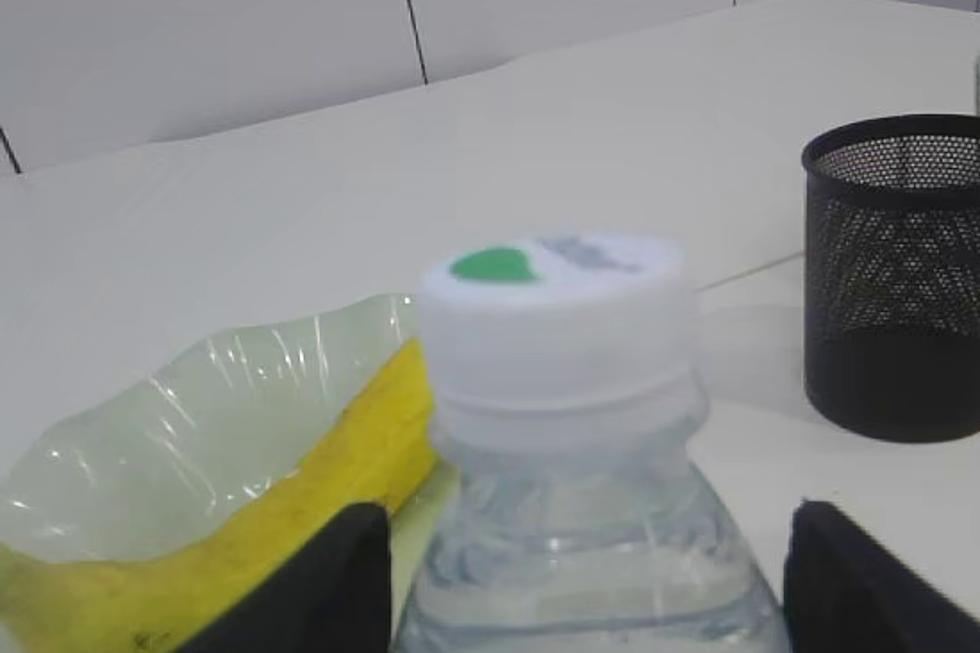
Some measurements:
The gripper is lined up with the banana once it moves 132 mm to the left and 82 mm down.
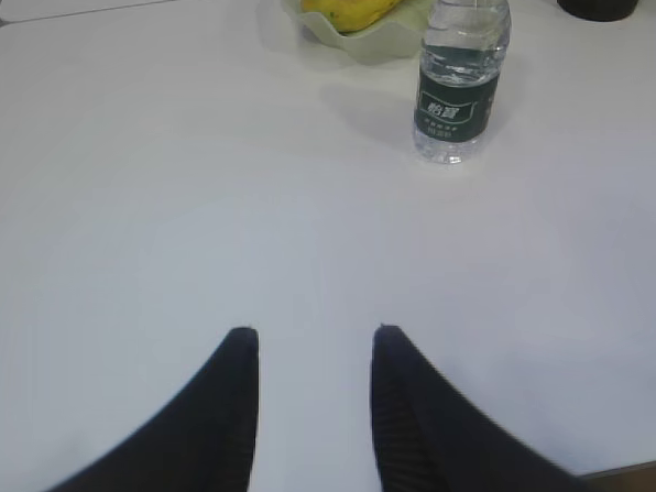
The gripper is lined up with the bottle at (466, 37) once it moves 104 mm to the right and 61 mm up.
